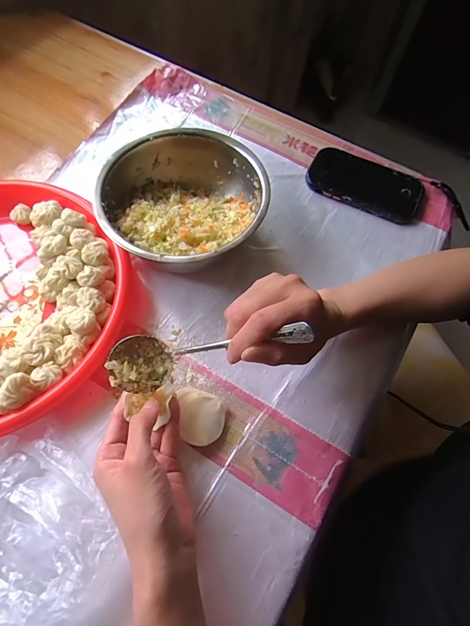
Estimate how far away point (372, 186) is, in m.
0.458
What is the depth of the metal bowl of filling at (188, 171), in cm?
40.0
